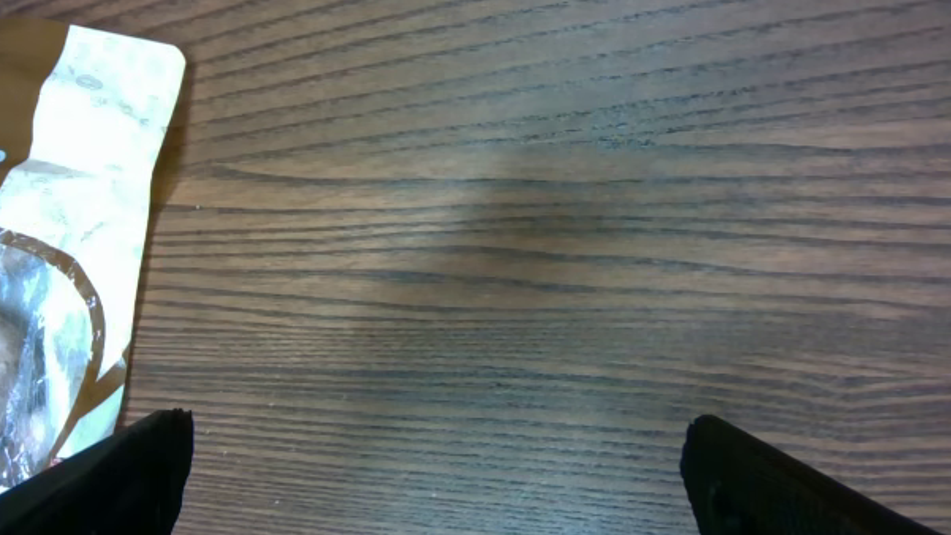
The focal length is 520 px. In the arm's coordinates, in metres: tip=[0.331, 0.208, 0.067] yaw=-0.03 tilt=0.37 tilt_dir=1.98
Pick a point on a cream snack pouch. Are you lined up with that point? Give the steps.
Cream snack pouch: pixel (56, 89)
Going straight down, the gripper lands at: (478, 335)
Error right in the image: about -0.139 m
Error up in the image: about 0.080 m
Image right, in the arm's axes = (cos(yaw), sin(yaw)) = (cos(-0.03), sin(-0.03)) = (1.000, -0.030)
Image up, in the arm's axes = (-sin(yaw), cos(yaw)) = (0.030, 1.000)
Move = error right * image right + error up * image up = -0.139 * (1.000, -0.030) + 0.080 * (0.030, 1.000) = (-0.137, 0.084) m
Goal = tip + move = (0.331, 0.208) + (-0.137, 0.084) = (0.194, 0.292) m
Length of the move = sqrt((-0.137)^2 + 0.084^2) = 0.161 m
Lined up (within 0.02 m)? 0.161 >= 0.02, so no
